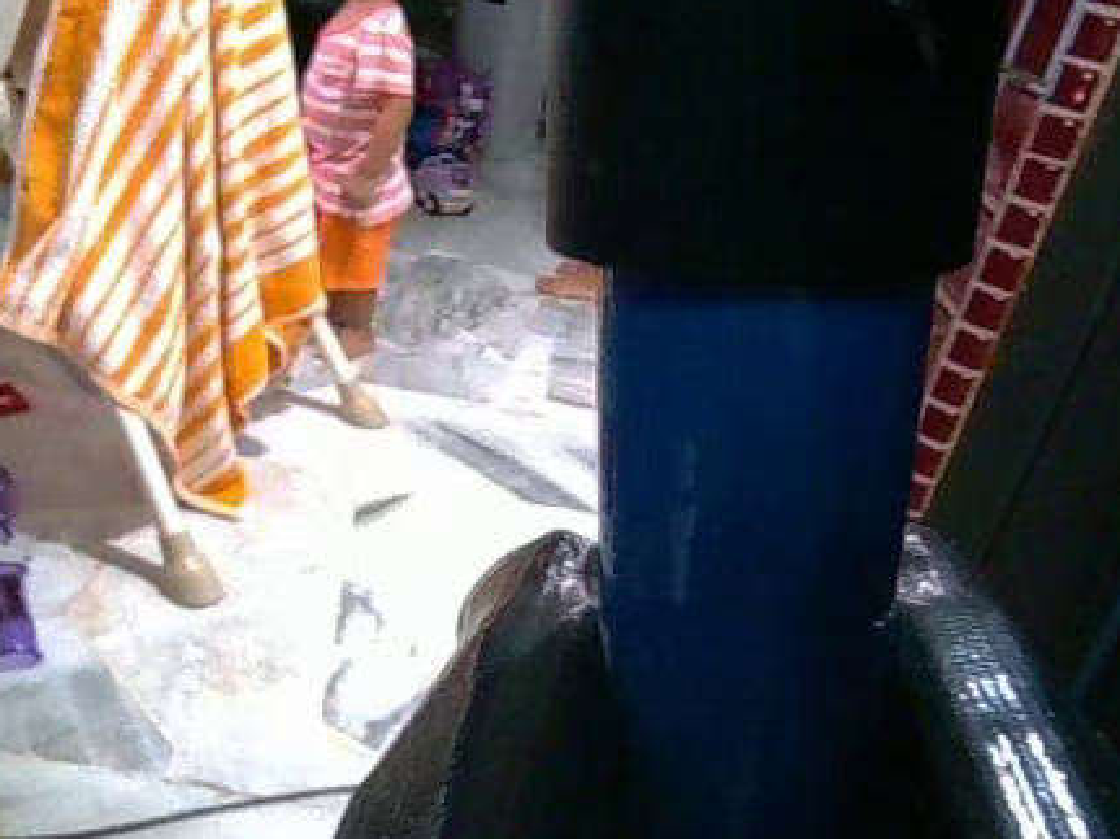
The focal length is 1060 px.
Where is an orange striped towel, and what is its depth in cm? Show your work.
Pixel: (152, 172)
Edge pixels: (18, 168), (311, 224)
Size in the image = √((311 − 18)² + (224 − 168)²) = 298 px
Physical size ≈ 33.5 cm
Distance = focal length × physical size ÷ size in the image = 1060 × 33.5 ÷ 298 = 119.2 cm
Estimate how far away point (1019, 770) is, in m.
0.060
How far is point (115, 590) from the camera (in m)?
1.251
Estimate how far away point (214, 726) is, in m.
1.115
